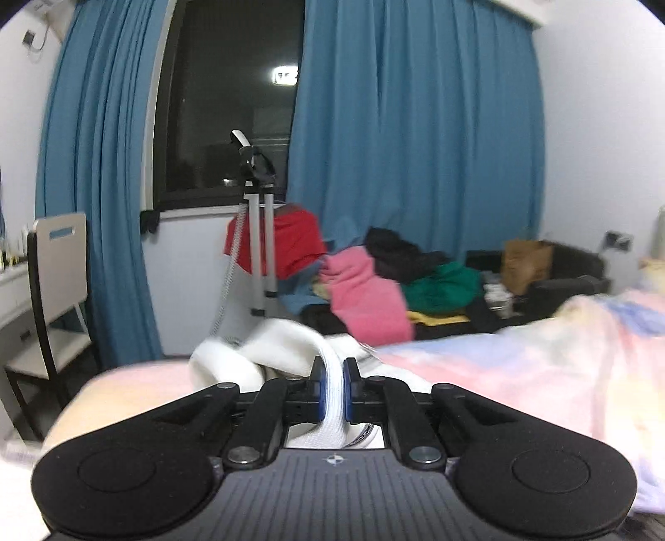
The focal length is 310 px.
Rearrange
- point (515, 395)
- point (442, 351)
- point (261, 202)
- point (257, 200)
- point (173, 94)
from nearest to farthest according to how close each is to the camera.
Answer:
point (515, 395) → point (442, 351) → point (257, 200) → point (261, 202) → point (173, 94)

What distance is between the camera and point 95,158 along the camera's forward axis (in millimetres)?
1128

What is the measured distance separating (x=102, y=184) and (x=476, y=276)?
1.826 m

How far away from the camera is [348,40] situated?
1222mm

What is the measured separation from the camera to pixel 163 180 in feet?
4.645

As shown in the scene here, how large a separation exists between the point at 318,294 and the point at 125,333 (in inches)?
43.10

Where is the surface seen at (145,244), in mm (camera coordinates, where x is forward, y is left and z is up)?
(1406, 1018, 233)

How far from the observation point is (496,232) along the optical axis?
168.3 cm

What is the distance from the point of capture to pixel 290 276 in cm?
126.3

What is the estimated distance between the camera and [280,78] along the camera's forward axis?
53.73 inches

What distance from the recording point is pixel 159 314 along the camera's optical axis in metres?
1.521

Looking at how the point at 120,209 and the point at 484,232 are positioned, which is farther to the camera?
the point at 484,232

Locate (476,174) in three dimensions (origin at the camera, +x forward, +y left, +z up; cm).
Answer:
(156.2, -79.7, 64.8)

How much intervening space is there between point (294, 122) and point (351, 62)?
0.463 metres

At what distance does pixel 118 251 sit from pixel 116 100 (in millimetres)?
810

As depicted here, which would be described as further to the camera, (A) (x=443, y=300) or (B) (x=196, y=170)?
(B) (x=196, y=170)

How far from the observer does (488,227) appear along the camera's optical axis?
166.4 centimetres

